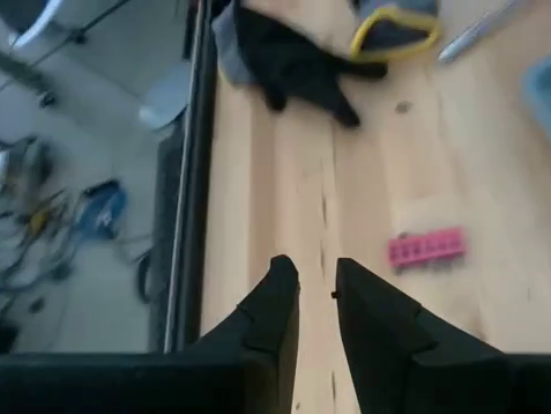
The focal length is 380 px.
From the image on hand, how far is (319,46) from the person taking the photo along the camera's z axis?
1.126 feet

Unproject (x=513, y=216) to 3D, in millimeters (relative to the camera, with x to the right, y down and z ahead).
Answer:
(152, 6, 231)

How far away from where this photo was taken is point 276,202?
1.113 ft

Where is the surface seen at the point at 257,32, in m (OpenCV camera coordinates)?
(-0.017, -0.160, 0.345)

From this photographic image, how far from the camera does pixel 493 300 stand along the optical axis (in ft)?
0.727

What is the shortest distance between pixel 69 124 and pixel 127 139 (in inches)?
30.00

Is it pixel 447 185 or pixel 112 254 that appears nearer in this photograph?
pixel 447 185

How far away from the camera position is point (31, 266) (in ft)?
7.301

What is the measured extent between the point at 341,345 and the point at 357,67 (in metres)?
0.226

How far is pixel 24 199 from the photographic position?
2.472 m

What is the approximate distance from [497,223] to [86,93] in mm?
2911

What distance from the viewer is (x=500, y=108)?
0.259 meters

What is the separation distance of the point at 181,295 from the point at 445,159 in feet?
0.824

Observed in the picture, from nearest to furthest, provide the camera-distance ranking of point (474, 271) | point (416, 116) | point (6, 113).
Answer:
point (474, 271), point (416, 116), point (6, 113)

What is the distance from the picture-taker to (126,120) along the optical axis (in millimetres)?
2205

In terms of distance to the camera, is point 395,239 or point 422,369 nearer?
point 422,369

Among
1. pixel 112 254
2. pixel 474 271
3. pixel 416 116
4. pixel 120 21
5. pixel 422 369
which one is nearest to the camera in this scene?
pixel 422 369

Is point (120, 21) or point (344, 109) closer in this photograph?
point (344, 109)

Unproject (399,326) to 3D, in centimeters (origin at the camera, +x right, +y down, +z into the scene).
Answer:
(2.2, 2.1, 6.5)

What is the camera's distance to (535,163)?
0.770 feet

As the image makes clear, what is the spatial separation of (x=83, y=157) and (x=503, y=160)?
249.1 cm

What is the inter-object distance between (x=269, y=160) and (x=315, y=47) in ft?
0.361

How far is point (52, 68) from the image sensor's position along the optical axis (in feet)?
10.258
